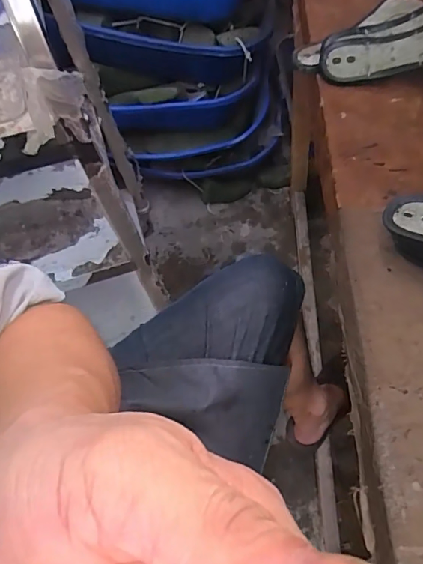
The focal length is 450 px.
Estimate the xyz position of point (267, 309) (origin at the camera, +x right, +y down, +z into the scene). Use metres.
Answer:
(0.073, 0.033, 0.528)

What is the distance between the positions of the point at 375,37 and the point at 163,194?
94.5cm

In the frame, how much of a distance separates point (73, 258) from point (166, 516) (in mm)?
729

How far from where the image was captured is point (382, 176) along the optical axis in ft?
1.54

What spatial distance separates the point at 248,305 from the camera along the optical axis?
0.52 metres

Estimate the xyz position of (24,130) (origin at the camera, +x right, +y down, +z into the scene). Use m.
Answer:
(-0.197, -0.166, 0.528)

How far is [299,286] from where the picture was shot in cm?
56.7

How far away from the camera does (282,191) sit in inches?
53.91

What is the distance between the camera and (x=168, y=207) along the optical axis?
1.38 metres

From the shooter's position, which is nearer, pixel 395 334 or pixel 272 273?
pixel 395 334

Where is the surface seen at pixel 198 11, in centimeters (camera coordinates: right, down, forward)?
(-1.4, -54.0, 91.4)

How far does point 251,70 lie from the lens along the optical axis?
3.227ft

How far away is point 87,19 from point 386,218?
2.758 feet

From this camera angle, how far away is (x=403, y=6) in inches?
20.91

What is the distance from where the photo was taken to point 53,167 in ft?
2.88

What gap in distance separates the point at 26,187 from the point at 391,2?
0.68 meters

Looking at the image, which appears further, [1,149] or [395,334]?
[1,149]

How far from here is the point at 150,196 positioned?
55.57 inches

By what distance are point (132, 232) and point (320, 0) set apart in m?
0.45
